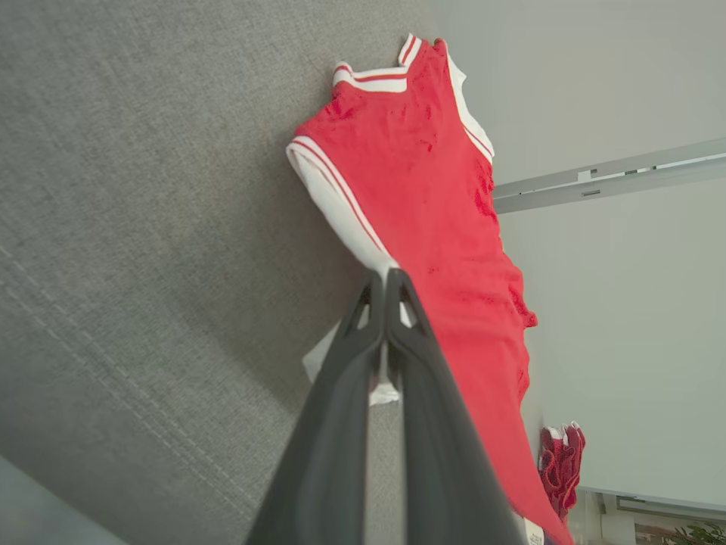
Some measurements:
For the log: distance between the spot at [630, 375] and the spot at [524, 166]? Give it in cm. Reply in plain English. The distance of the spot at [630, 375] from the spot at [524, 166] is about 67.9 cm.
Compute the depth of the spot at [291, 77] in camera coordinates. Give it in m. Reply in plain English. The spot at [291, 77] appears at a camera distance of 0.191 m.
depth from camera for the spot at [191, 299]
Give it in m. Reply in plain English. The camera sees the spot at [191, 299] at a depth of 0.160 m.
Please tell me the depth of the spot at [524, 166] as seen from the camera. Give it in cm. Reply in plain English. Seen from the camera, the spot at [524, 166] lies at a depth of 79.7 cm.
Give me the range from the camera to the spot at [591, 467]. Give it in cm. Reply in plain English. In camera coordinates, the spot at [591, 467] has a depth of 130.6 cm.
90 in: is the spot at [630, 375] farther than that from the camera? No.
